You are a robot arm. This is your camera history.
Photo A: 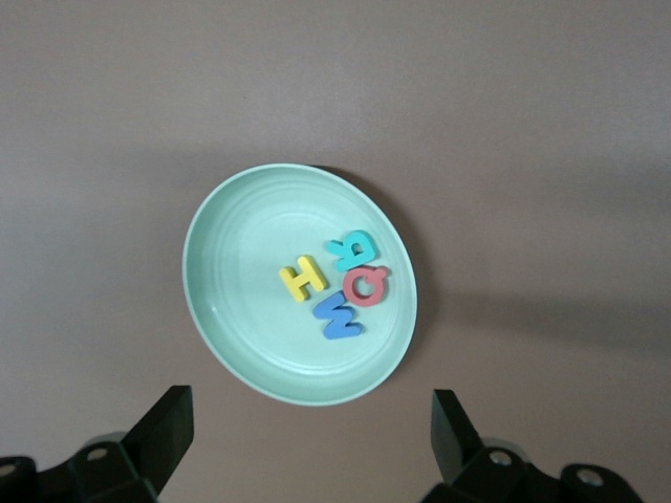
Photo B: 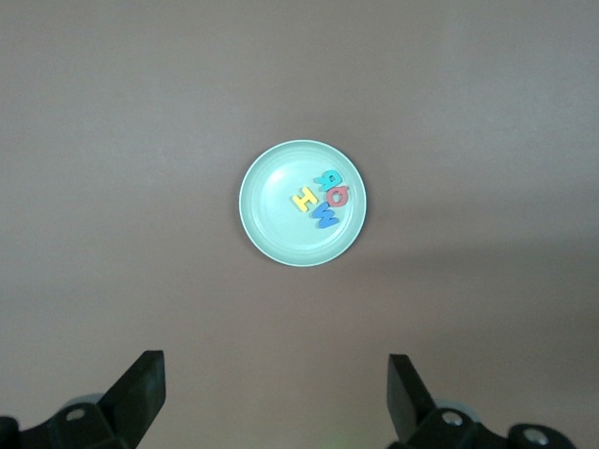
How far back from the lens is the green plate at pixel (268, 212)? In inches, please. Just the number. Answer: 24.4
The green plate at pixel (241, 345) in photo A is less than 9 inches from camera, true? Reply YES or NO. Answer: NO.
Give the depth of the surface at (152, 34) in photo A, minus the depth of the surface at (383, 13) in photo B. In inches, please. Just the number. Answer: -9.9
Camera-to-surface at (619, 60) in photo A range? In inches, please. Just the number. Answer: 9.4
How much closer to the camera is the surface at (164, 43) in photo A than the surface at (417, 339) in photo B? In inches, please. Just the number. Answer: 12.9
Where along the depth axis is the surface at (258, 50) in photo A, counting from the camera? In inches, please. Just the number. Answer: 12.0
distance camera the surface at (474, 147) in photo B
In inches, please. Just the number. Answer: 23.9
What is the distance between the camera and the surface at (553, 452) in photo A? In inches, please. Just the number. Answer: 12.3
